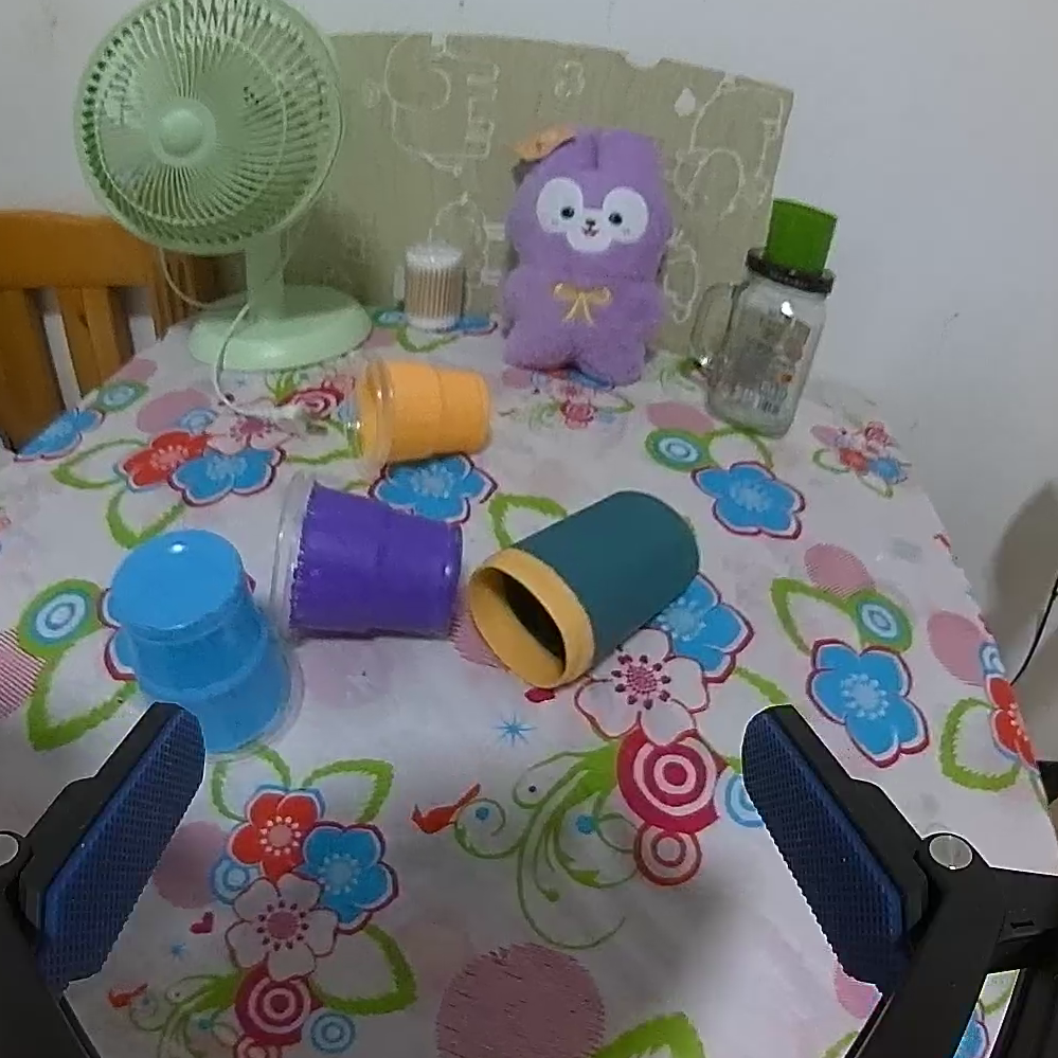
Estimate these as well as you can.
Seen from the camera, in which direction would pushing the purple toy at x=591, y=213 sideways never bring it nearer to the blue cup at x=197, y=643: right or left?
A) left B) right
B
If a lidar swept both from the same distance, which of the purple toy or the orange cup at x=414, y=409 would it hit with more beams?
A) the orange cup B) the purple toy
B
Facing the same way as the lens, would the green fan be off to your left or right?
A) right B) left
B
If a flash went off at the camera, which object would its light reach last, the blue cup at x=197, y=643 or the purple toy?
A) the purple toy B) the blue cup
A
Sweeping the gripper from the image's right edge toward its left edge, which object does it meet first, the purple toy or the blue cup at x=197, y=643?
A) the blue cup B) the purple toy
B
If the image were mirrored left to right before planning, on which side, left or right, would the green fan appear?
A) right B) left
A
